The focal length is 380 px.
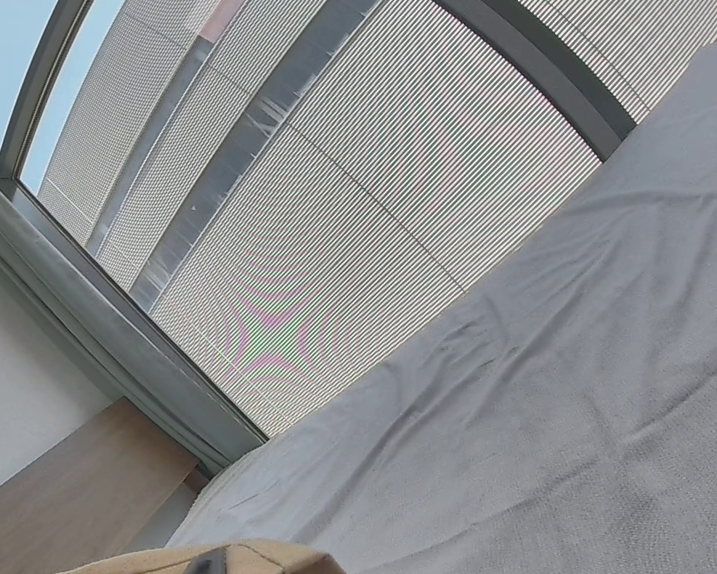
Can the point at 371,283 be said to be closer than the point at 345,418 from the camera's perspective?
No

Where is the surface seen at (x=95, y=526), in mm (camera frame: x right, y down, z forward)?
(-716, 684, 753)

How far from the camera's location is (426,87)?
39.43 inches

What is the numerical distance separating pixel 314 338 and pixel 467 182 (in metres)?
0.626

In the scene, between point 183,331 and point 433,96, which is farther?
point 183,331

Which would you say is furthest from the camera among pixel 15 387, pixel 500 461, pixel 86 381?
pixel 86 381

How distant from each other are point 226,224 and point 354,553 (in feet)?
3.359

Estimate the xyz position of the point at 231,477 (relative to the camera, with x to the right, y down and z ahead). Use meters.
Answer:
(-0.376, 0.599, 1.046)

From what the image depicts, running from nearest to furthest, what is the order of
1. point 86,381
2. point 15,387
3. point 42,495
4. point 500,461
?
point 500,461, point 42,495, point 15,387, point 86,381

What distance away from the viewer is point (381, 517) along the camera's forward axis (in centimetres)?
39.8

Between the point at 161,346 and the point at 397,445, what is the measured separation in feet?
3.281

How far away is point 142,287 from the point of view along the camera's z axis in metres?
1.256

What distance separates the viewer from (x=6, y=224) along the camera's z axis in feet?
3.398

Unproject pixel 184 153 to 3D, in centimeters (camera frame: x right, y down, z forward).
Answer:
(-53.5, -45.5, 112.7)

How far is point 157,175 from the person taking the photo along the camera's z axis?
1.158 m

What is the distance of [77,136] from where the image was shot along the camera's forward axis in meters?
1.168

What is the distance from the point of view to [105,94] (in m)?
1.114

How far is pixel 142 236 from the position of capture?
3.990ft

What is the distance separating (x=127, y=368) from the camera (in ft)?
3.643

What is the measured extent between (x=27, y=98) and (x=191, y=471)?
1.661m

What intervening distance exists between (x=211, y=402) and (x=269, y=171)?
0.772 meters

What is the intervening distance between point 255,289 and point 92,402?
2.547ft

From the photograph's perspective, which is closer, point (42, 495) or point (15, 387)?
point (42, 495)
